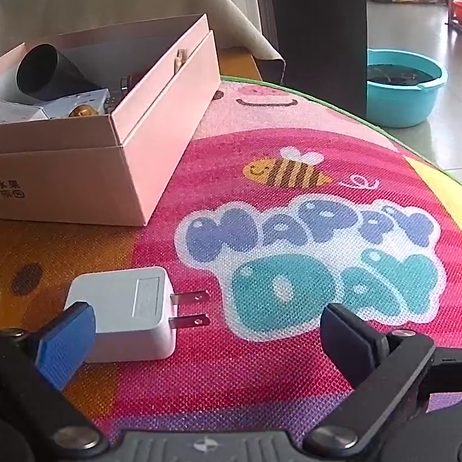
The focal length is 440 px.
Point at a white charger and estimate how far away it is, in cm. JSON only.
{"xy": [129, 314], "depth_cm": 16.1}
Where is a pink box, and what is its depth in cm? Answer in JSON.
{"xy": [58, 156], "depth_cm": 21.9}
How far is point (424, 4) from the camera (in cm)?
257.1
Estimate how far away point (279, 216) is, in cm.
22.3
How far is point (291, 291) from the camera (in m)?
0.183
